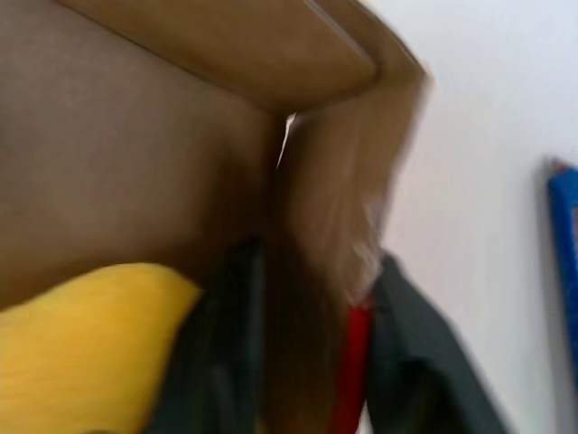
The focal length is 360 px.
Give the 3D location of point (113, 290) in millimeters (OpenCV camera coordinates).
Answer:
(-34, 14, 71)

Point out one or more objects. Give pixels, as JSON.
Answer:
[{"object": "thin blue pen-like cutter", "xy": [564, 271]}]

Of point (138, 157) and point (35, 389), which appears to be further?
point (138, 157)

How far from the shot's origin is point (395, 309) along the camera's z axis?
0.061 m

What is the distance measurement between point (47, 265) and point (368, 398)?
0.072 m

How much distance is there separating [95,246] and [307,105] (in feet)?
0.213

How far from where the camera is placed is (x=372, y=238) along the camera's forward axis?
0.219ft

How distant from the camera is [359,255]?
0.216ft

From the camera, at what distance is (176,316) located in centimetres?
7.0

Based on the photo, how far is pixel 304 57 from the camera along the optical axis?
79 millimetres

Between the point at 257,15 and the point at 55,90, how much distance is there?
4.9 centimetres

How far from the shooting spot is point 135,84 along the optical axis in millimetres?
88

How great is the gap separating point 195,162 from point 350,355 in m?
0.062

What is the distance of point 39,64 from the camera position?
7.8 centimetres

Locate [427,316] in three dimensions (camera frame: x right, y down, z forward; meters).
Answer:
(0.025, 0.017, 0.062)

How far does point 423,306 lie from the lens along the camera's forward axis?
0.210 feet

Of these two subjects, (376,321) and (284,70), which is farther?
(284,70)
